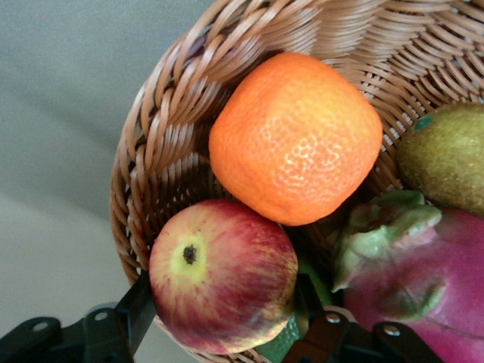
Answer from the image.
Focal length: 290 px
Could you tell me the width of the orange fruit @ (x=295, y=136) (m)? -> about 0.065 metres
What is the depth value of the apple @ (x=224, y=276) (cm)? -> about 11.7 centimetres
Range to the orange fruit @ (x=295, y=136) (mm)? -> about 109 millimetres
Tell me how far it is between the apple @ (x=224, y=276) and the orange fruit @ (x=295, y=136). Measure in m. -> about 0.061 metres
